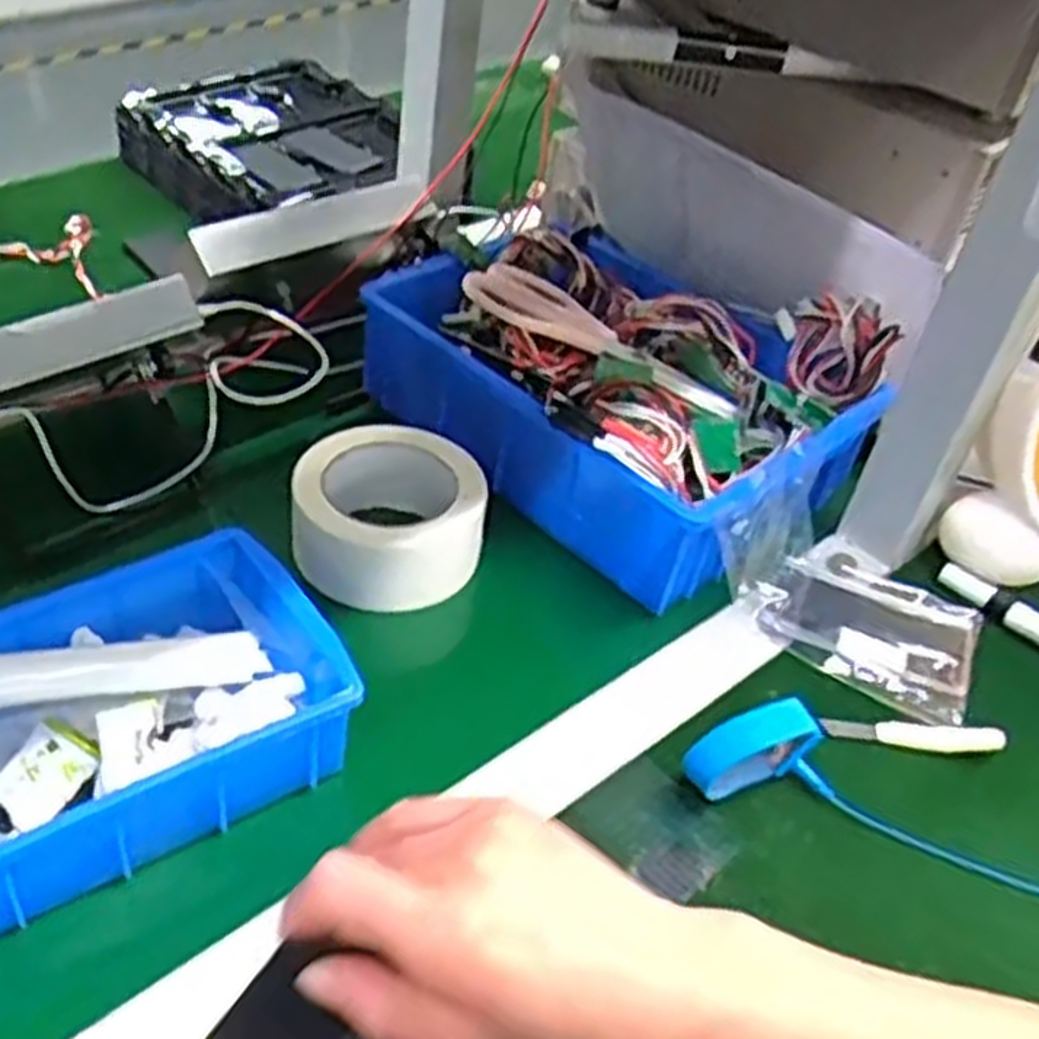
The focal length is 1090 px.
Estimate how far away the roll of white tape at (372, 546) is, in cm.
64.2
